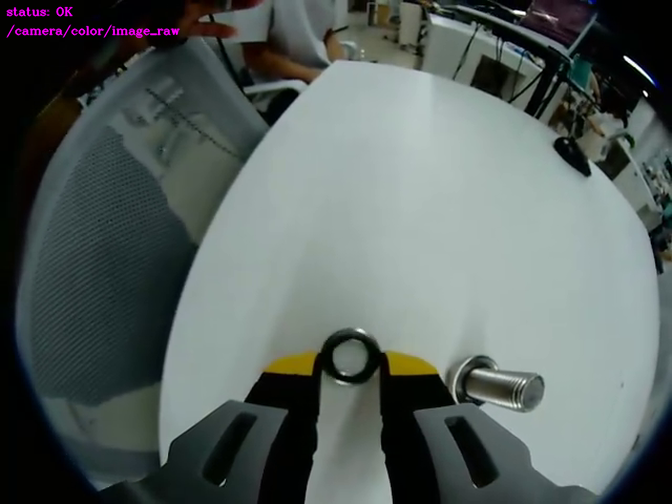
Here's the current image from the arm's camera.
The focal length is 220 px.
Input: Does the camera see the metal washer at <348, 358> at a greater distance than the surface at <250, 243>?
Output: No
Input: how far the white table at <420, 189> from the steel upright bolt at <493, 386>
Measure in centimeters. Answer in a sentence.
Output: The distance is about 15.2 centimetres.
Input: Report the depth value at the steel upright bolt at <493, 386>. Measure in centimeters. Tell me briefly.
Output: 7.5 centimetres or so.
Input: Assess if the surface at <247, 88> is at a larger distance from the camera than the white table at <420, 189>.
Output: Yes
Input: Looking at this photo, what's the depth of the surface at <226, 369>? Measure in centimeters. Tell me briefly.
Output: Maybe 12.2 centimetres.
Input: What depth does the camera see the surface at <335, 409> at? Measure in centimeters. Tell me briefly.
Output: 11.4 centimetres, roughly.
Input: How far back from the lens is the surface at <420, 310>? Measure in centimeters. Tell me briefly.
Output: Close to 13.6 centimetres.
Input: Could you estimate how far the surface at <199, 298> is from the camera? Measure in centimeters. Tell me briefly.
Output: Close to 14.1 centimetres.
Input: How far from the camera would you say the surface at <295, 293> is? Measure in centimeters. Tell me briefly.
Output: Approximately 14.2 centimetres.
